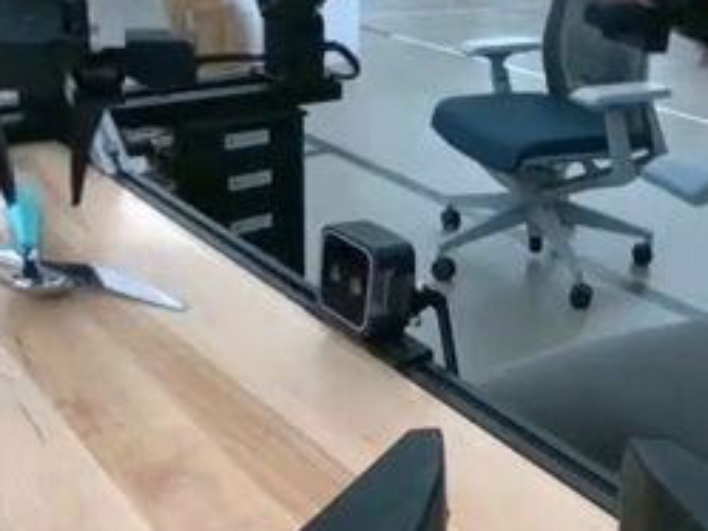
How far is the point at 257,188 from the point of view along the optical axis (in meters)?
0.88

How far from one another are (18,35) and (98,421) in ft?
0.62

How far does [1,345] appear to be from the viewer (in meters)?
0.48

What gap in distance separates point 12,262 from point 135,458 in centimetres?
21.5

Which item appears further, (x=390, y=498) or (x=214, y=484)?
(x=214, y=484)

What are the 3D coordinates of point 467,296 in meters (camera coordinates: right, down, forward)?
(0.258, 0.072, 2.047)

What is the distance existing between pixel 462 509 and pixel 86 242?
32.9 cm

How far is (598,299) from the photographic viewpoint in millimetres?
2023

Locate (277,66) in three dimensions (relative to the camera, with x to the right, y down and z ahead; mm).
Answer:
(-68, -183, 875)

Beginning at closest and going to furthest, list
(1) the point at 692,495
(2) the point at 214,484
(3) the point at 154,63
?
(1) the point at 692,495
(2) the point at 214,484
(3) the point at 154,63

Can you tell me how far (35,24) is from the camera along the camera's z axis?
1.532ft

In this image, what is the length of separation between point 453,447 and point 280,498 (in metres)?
0.08

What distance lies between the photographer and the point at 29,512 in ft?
1.18

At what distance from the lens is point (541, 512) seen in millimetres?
358

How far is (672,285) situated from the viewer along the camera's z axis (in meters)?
2.09

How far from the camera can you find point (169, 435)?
1.329 feet

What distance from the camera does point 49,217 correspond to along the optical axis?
0.63 meters

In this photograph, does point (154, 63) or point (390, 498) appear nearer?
point (390, 498)

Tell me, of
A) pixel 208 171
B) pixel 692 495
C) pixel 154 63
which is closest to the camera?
pixel 692 495

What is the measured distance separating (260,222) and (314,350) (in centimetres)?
43.0

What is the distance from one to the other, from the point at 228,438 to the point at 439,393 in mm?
101

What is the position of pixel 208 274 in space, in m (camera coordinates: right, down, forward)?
(-0.084, 0.006, 0.555)

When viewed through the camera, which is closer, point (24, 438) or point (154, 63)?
point (24, 438)
